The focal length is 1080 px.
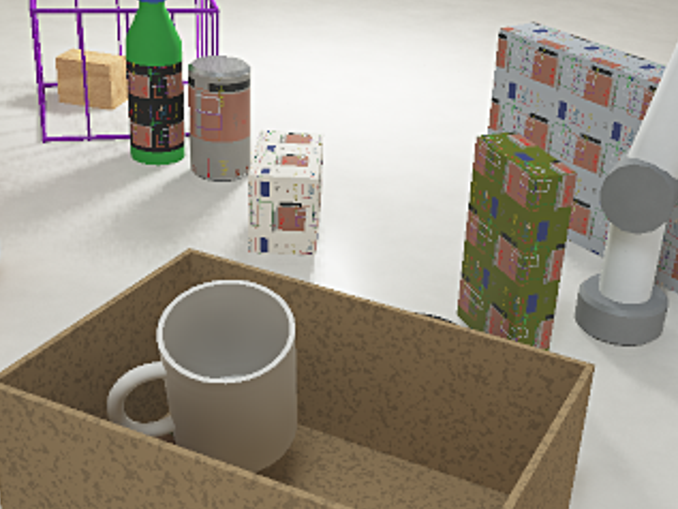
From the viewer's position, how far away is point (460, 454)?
0.732m

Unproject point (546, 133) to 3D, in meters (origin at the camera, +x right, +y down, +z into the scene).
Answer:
(0.210, -0.122, 1.083)

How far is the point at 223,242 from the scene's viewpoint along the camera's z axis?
3.470 feet

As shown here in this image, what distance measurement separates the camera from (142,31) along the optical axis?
1162 mm

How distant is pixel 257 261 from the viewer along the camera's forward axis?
1025mm

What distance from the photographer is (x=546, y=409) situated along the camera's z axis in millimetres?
685

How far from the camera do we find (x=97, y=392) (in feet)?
2.337

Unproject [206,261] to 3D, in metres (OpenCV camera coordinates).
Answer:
(-0.093, 0.006, 0.771)

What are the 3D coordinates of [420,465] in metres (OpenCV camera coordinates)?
(0.057, 0.148, 0.752)

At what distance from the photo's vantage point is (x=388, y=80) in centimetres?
153.9

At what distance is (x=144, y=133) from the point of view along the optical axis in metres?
1.206

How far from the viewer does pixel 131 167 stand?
1211mm
